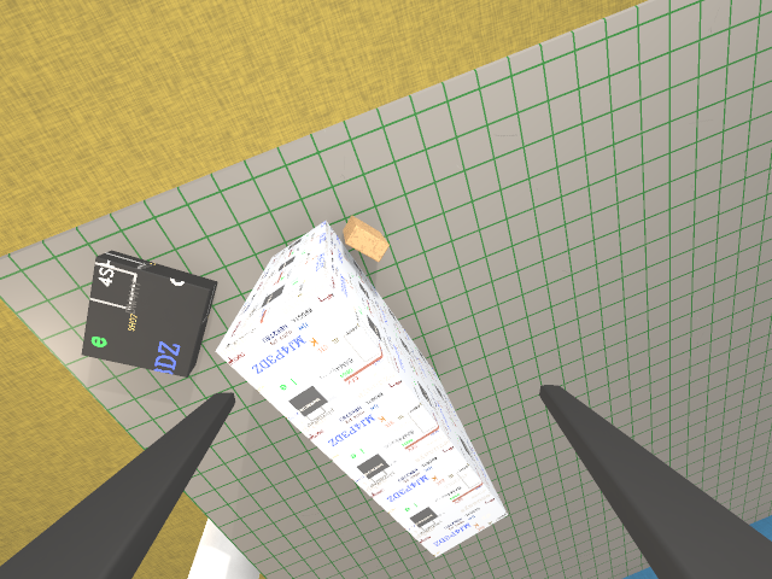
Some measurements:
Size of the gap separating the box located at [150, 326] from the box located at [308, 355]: 5.1cm
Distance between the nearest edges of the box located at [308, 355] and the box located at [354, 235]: 0.7cm
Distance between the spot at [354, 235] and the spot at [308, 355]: 11.1cm
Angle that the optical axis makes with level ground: 67°
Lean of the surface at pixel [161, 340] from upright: 90°
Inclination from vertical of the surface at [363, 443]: 90°
